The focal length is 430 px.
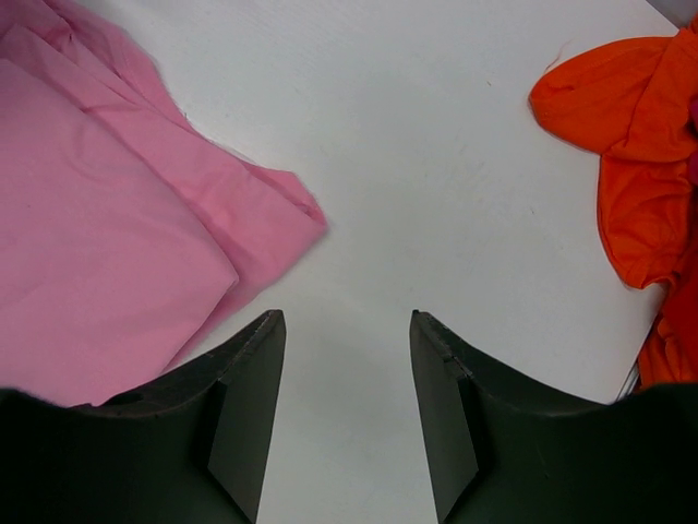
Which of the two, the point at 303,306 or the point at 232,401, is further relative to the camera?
the point at 303,306

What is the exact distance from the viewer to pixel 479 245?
0.39 metres

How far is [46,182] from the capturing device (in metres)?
0.31

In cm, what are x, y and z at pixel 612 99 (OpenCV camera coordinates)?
(25.2, -15.1, 40.0)

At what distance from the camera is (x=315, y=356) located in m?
0.36

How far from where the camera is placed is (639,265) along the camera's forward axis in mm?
412

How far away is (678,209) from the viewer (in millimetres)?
418

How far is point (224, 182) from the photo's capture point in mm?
328

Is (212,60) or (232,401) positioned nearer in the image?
(232,401)

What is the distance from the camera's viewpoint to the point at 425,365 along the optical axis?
4.80 inches

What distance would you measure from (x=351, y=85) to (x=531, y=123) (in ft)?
0.57

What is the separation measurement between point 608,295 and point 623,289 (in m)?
0.02

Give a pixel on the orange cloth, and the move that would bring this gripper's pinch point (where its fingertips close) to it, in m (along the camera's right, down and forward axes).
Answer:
(627, 143), offset (0.263, -0.130, 0.247)

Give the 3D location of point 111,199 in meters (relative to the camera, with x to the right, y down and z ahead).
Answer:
(-0.173, -0.045, 0.316)

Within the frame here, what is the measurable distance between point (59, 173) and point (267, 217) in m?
0.15

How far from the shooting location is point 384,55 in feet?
1.18

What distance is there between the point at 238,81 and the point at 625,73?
357 mm

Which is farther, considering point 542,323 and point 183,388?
point 542,323
